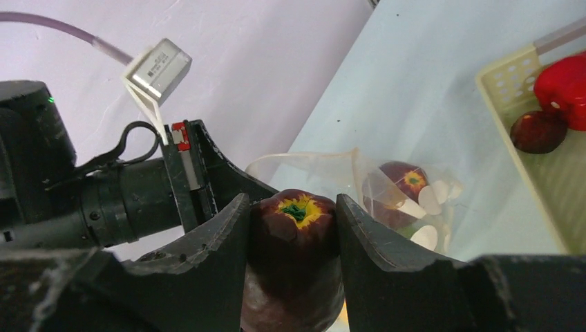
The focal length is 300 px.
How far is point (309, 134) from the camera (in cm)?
64.5
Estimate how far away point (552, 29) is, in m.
0.406
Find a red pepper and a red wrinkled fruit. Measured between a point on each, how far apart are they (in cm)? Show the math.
Red pepper: at (560, 83), depth ≈ 30.8 cm
Red wrinkled fruit: at (540, 127), depth ≈ 31.9 cm
Gap across the image ≈ 4.6 cm
Depth gap = 31.9 - 30.8 = 1.1 cm
Distance = √(gap across the image² + depth gap²) = √(4.6² + 1.1²) = 4.7 cm
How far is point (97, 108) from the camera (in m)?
0.476
